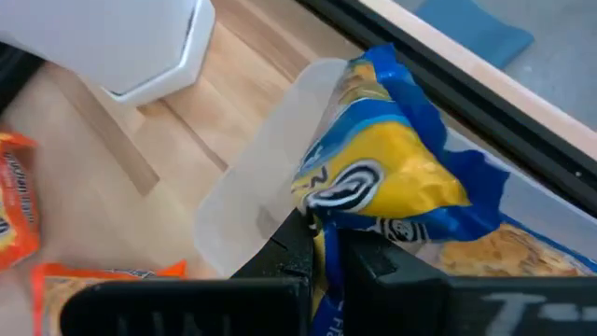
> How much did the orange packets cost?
I can't tell their price from the photo.
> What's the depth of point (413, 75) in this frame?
Its depth is about 0.198 m.
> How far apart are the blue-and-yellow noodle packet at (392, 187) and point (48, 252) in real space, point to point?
Around 0.327 m, point to point.
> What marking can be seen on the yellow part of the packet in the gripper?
It has dark lettering outlined in white.
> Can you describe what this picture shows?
A black gripper holds a crumpled blue and yellow packet above a pale translucent container on a wooden surface, with orange packets lying to the left.
